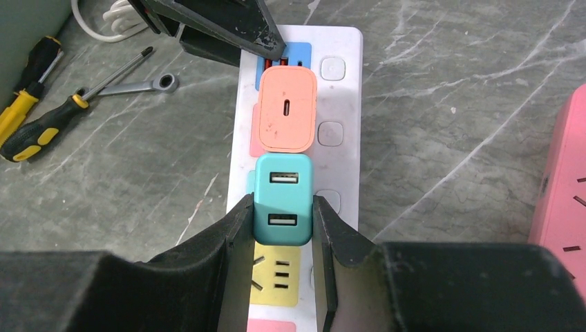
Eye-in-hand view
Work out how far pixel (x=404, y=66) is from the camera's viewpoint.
26.0cm.

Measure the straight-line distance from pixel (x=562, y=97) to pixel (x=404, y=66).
11.6cm.

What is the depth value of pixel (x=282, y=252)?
16.8cm.

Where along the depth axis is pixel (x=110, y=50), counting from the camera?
37.4cm.

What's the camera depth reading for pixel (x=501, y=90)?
23.2cm.

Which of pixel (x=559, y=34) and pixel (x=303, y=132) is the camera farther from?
Pixel (x=559, y=34).

